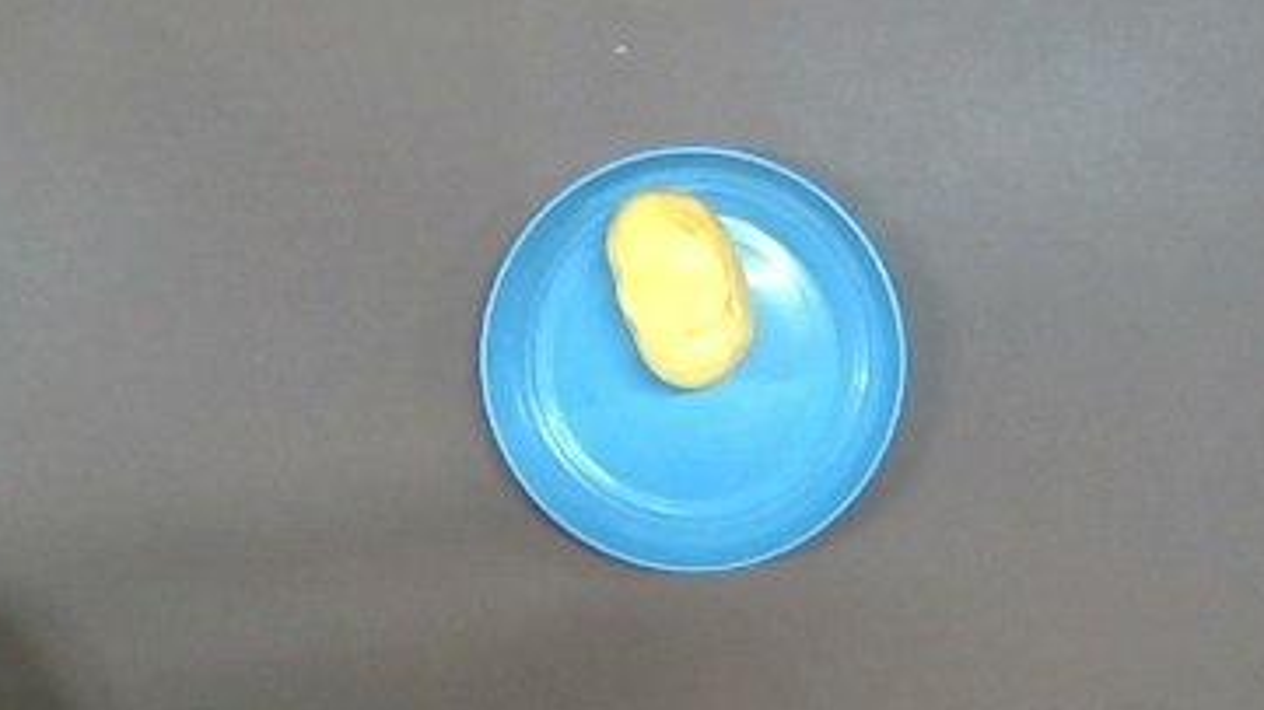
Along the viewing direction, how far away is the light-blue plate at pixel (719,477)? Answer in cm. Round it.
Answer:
Around 64 cm
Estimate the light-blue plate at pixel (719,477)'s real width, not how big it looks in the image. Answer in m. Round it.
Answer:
Around 0.20 m
